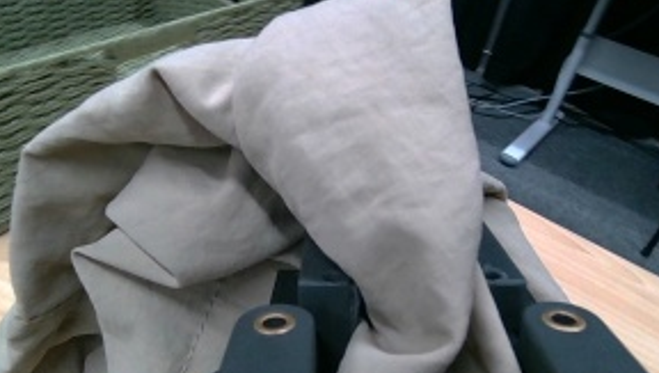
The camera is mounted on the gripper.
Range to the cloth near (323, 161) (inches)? About 3.3 inches from the camera.
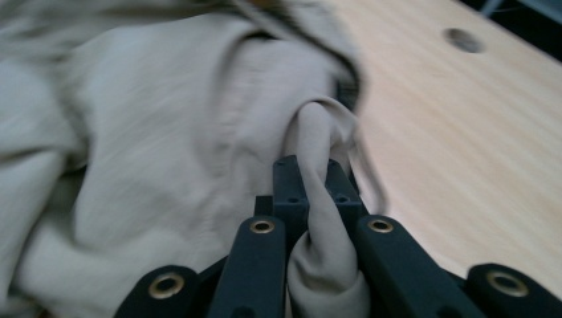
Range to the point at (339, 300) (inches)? About 2.4 inches from the camera.
